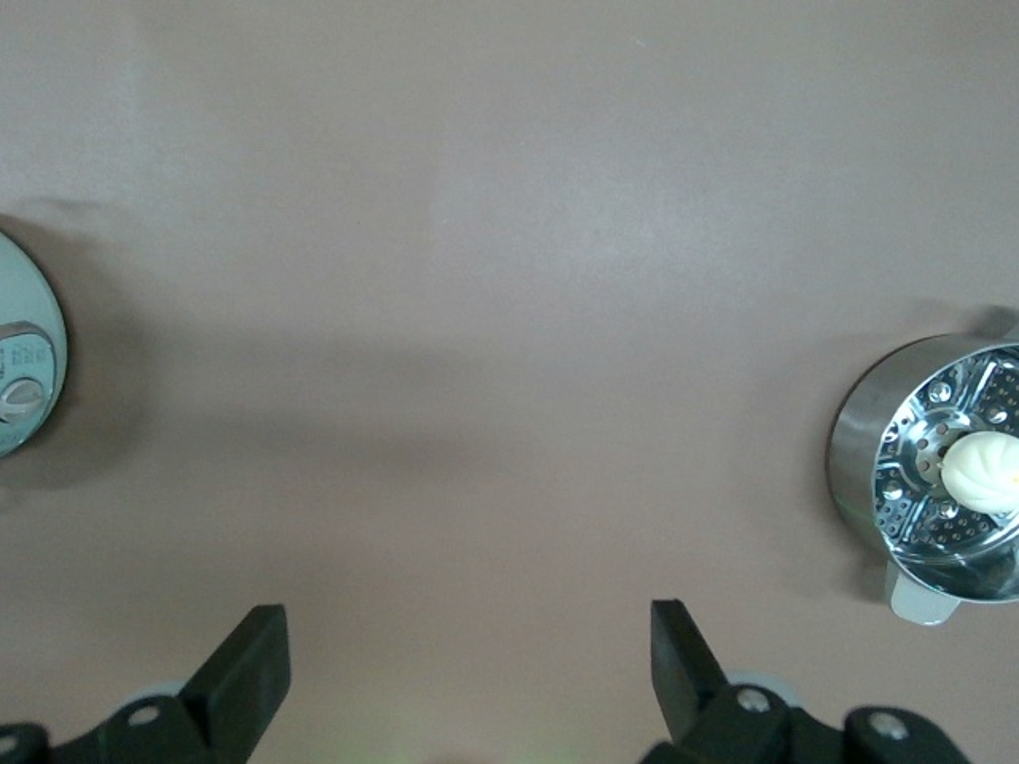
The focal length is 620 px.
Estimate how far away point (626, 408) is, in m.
0.602
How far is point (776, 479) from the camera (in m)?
0.613
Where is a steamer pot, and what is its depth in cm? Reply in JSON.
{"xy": [860, 462], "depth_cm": 55.2}
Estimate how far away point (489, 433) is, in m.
0.607
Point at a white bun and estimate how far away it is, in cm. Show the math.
Position in the image: (979, 470)
Edges: (979, 432), (979, 511)
Apparent size = 511 - 432 = 79 px
True size ≈ 7.6 cm
Depth = focal length · true size / apparent size = 620 · 7.6 / 79 = 59.6 cm
